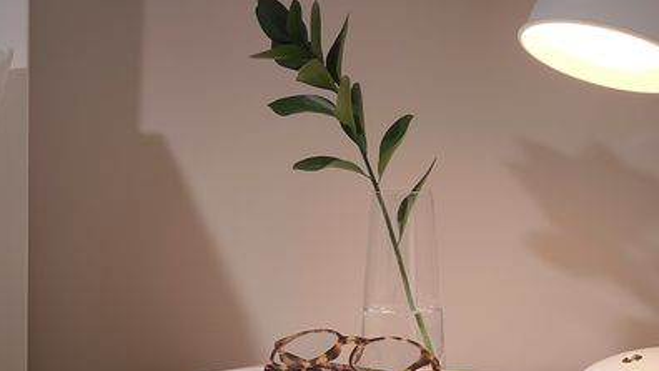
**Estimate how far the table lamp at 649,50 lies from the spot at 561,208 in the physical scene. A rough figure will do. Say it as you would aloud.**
eighteen centimetres

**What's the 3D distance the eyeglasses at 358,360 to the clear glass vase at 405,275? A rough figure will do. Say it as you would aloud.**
seven centimetres

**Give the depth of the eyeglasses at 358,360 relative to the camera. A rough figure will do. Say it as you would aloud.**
one hundred forty centimetres

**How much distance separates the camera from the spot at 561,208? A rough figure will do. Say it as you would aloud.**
one hundred fifty-seven centimetres

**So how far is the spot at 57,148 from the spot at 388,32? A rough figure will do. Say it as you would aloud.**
twenty-four centimetres

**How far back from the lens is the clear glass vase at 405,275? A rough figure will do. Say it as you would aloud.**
one hundred forty-three centimetres

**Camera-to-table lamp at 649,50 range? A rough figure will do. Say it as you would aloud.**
one hundred forty-two centimetres

